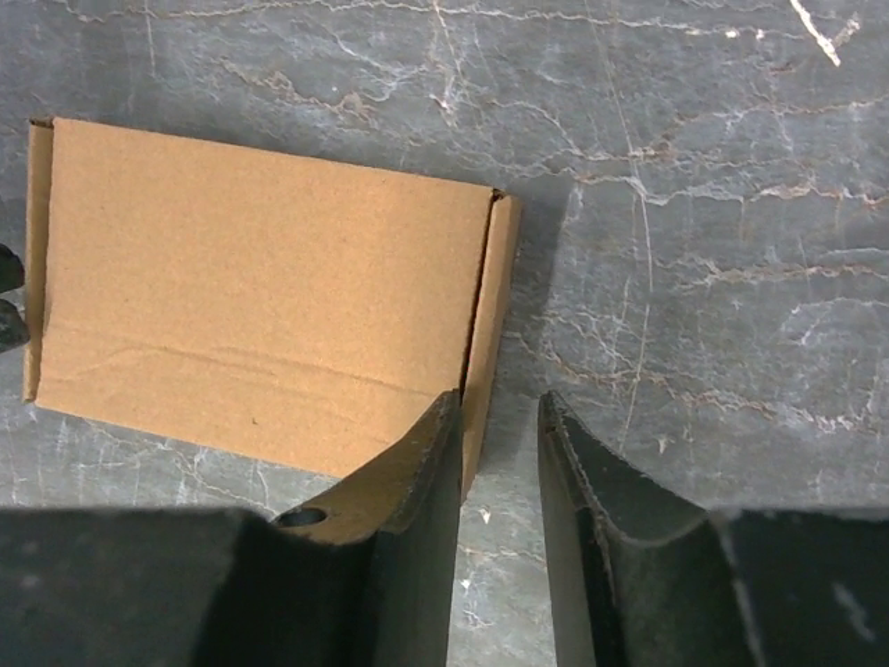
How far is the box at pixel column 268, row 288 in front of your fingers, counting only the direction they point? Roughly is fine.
approx. 27 mm

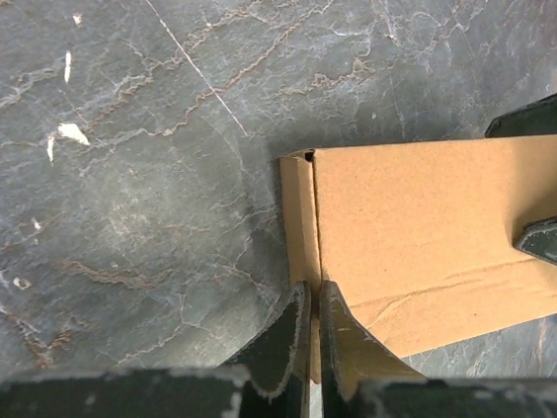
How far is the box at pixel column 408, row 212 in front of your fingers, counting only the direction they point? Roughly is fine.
approx. 27 mm

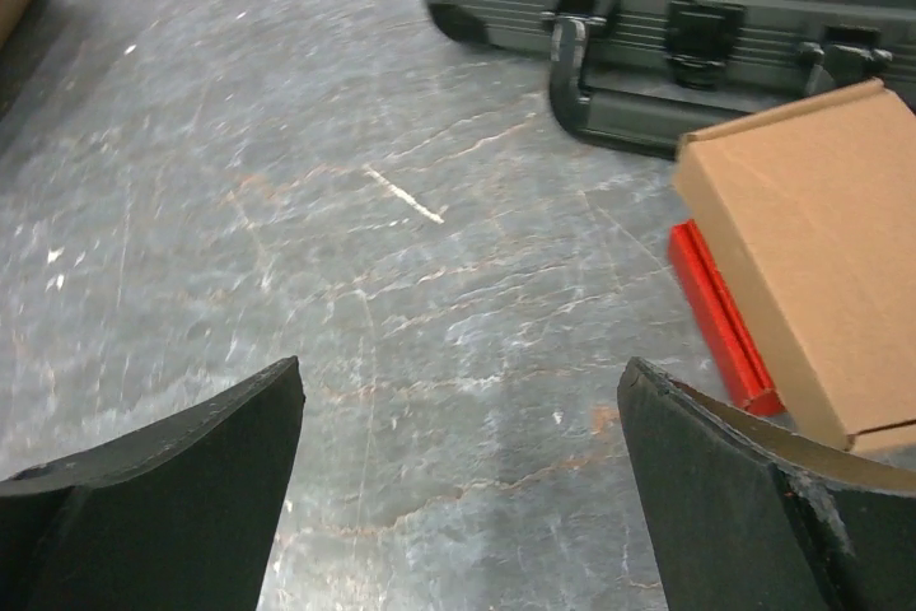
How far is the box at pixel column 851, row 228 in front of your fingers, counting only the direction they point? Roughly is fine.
approx. 61 mm

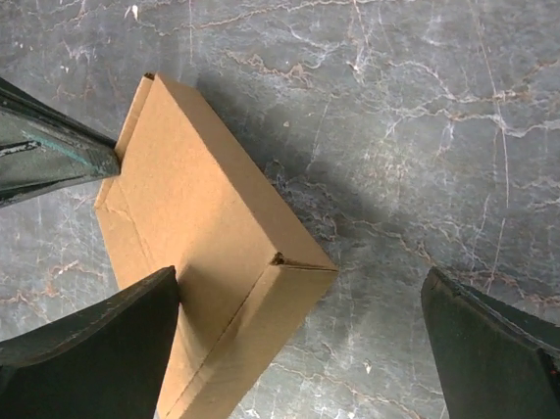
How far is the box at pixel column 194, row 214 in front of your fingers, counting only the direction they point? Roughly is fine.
approx. 19 mm

